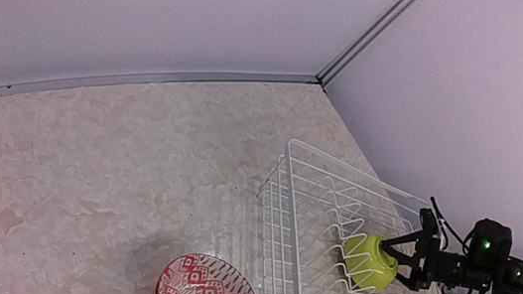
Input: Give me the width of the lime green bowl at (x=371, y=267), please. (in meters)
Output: ~0.072 m.
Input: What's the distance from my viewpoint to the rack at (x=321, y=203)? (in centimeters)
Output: ~67.4 cm.
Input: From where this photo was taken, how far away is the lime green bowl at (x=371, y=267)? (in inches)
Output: ~22.4 in.
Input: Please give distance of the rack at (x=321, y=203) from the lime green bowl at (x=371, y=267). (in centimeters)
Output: ~16.7 cm.
